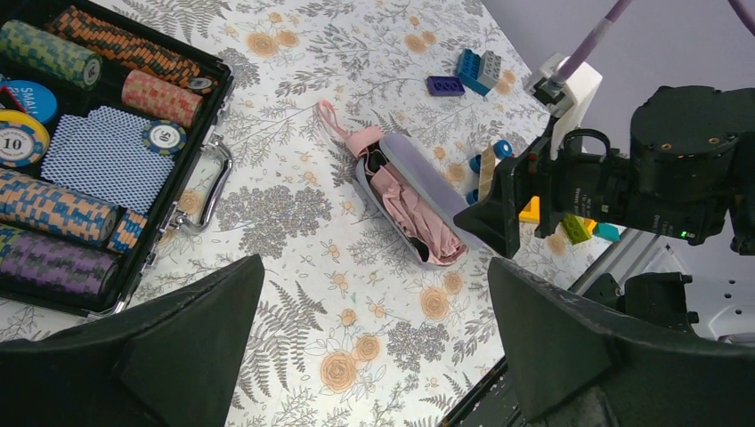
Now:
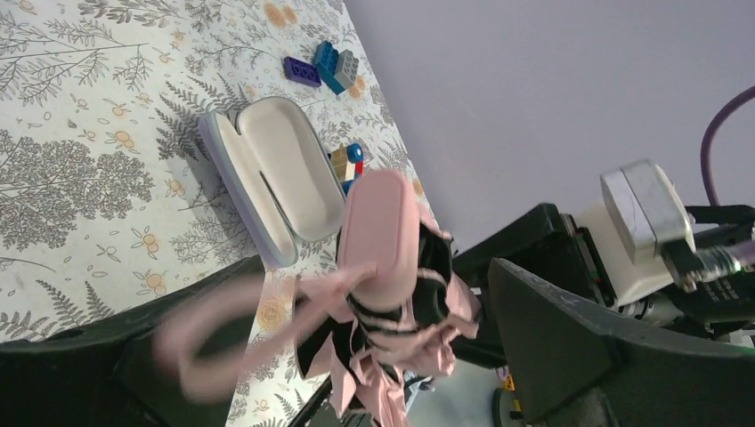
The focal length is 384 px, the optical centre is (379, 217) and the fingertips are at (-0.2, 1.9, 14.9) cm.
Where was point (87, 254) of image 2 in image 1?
[295, 262]
